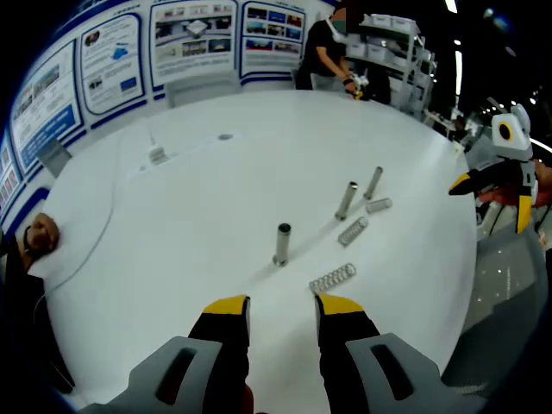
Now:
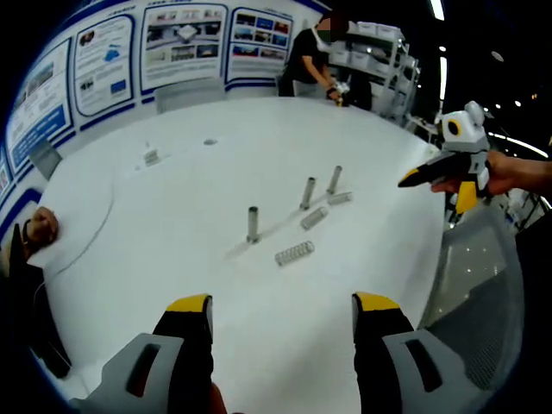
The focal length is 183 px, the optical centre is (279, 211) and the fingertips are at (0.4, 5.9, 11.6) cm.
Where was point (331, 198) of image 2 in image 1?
[369, 205]
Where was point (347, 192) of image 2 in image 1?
[385, 198]
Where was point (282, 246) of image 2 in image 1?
[317, 270]
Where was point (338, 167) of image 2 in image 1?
[378, 169]
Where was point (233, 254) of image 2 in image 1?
[258, 278]
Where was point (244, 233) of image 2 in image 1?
[270, 253]
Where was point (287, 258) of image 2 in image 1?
[324, 286]
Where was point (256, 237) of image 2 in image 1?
[285, 259]
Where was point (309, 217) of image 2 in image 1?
[347, 232]
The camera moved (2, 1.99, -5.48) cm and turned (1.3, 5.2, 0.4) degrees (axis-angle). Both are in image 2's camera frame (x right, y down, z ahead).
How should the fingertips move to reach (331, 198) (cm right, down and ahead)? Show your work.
In image 1: (369, 205)
Lens distortion: too large to triangulate
Depth: about 32.1 cm
Right of the camera: about 9.4 cm
Down from the camera: about -2.2 cm
From the fingertips = (right, down, depth) - fingertips = (9.4, -2.2, 32.1) - (0.4, 5.9, 11.6) = (9.0, -8.1, 20.5) cm
Would the fingertips close on that exact spot? no
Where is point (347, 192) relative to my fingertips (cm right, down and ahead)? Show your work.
In image 1: (385, 198)
Lens distortion: too large to triangulate
Depth: about 33.3 cm
Right of the camera: about 13.0 cm
Down from the camera: about -3.5 cm
From the fingertips = (right, down, depth) - fingertips = (13.0, -3.5, 33.3) - (0.4, 5.9, 11.6) = (12.6, -9.4, 21.7) cm
Would the fingertips close on that exact spot? no
